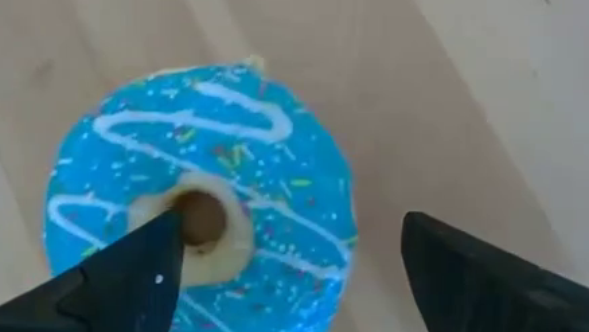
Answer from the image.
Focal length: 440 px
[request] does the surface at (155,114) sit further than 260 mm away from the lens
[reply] Nope.
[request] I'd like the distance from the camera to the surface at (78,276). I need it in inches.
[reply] Approx. 2.7 in.
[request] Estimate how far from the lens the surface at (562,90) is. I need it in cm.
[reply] Approx. 12.8 cm.
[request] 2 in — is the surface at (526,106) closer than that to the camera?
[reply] Nope.
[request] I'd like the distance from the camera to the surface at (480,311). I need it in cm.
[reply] Approx. 7.9 cm.
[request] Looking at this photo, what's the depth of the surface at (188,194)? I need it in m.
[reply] Approx. 0.108 m.
